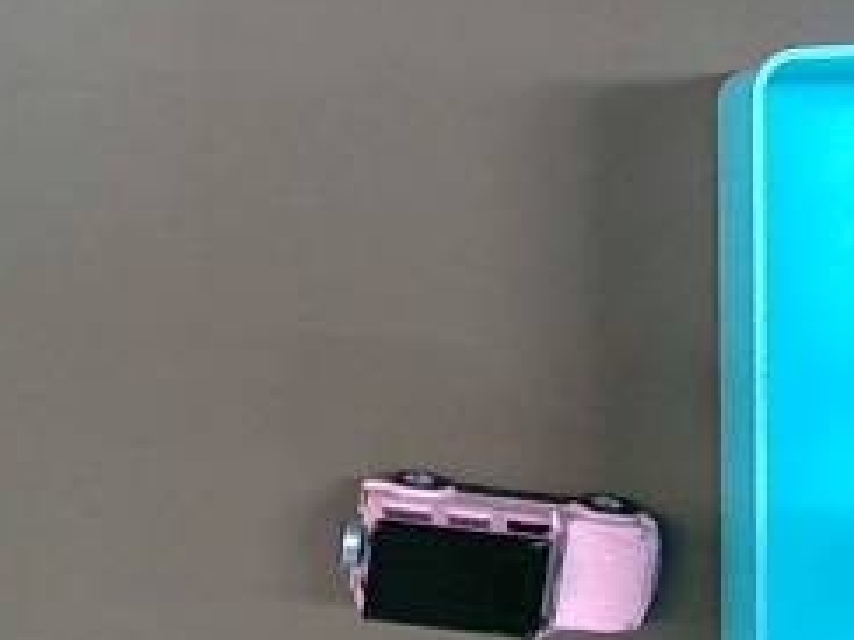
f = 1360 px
* **depth to the pink jeep toy at pixel (435, 554):** 20.8 in
* **the pink jeep toy at pixel (435, 554)_width:** 2.2 in
* **the pink jeep toy at pixel (435, 554) estimated length:** 5.1 in
